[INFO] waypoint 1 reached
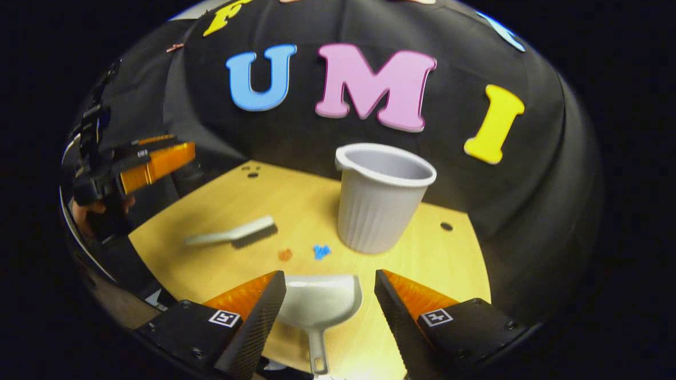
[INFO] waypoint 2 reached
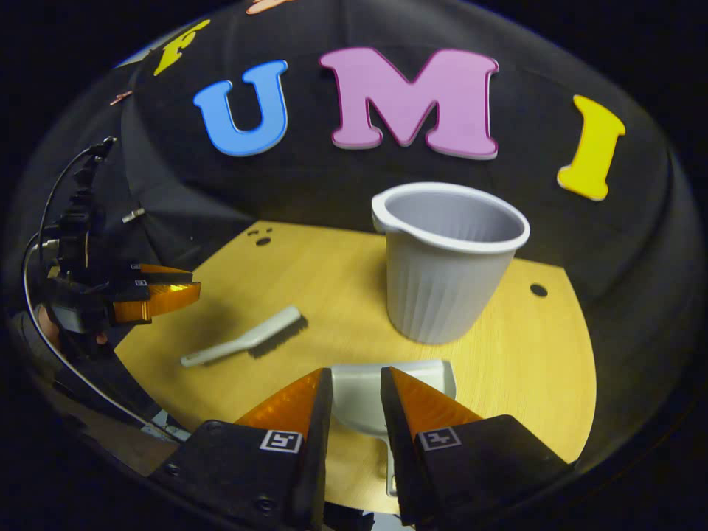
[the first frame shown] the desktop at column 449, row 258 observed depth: 42.5cm
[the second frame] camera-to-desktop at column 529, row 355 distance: 32.5cm
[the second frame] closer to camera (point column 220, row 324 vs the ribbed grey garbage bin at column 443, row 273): The ribbed grey garbage bin at column 443, row 273
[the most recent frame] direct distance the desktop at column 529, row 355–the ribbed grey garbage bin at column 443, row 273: 29.0cm
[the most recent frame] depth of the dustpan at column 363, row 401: 29.7cm
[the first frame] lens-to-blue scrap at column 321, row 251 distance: 43.9cm
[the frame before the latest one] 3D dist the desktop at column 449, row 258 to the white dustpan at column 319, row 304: 38.5cm
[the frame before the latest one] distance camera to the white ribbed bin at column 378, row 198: 34.6cm
